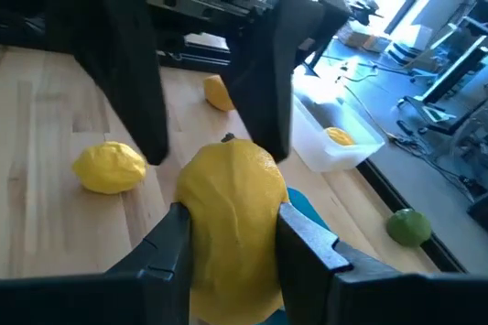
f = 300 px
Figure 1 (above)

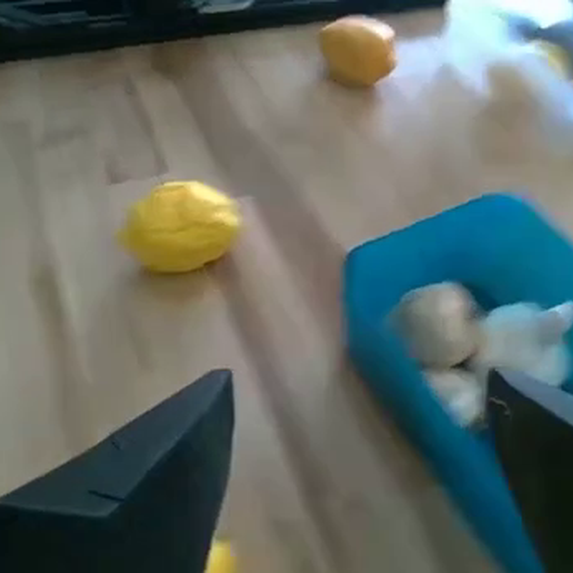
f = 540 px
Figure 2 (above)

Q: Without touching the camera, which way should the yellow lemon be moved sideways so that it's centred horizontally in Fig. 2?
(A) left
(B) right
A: (B) right
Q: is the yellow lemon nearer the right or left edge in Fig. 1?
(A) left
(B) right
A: (A) left
